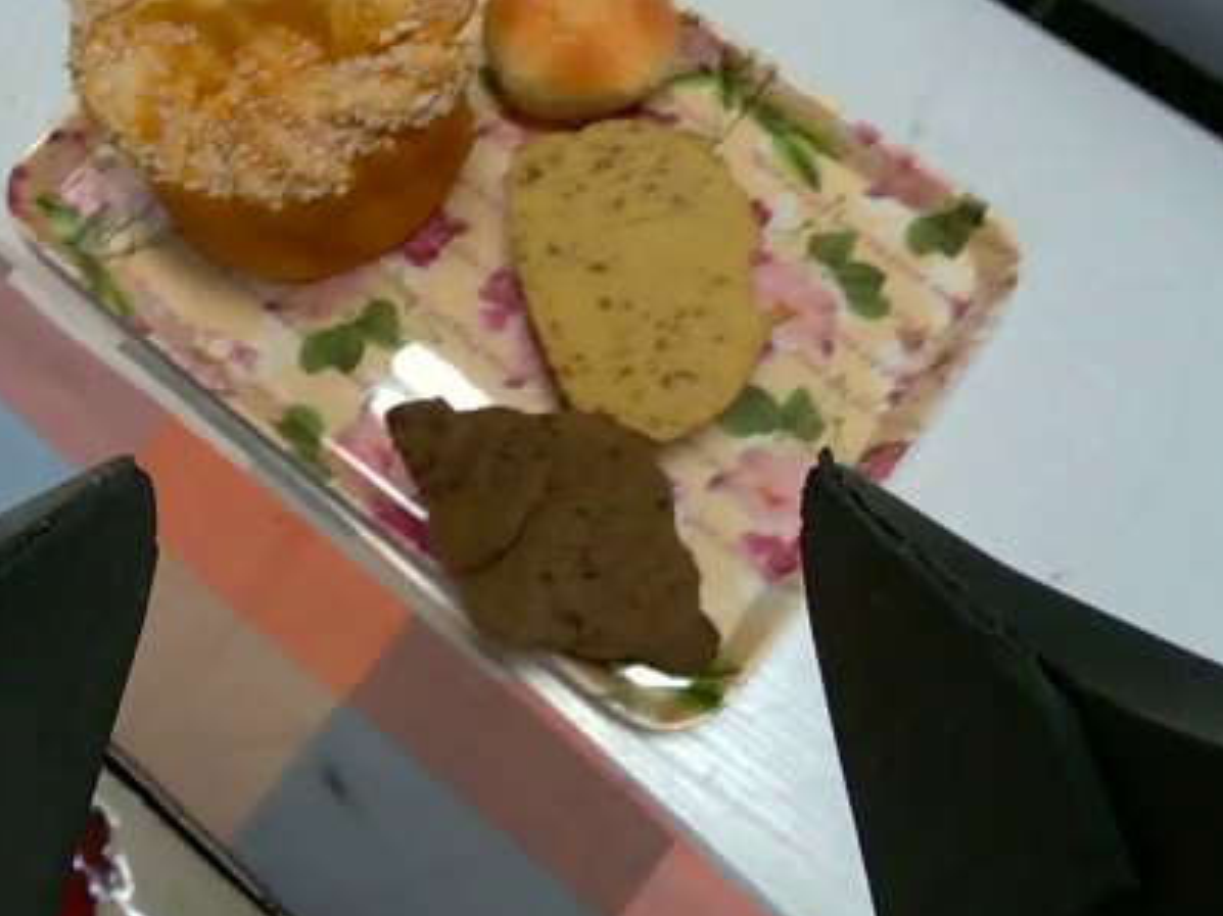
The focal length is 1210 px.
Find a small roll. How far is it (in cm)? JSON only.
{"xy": [580, 29], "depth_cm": 40.2}
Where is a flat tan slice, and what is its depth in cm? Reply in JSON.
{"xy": [636, 264], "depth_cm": 38.6}
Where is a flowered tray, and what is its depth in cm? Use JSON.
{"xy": [896, 264], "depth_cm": 41.5}
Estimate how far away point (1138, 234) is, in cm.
42.7
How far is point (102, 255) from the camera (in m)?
0.41
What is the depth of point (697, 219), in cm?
39.2
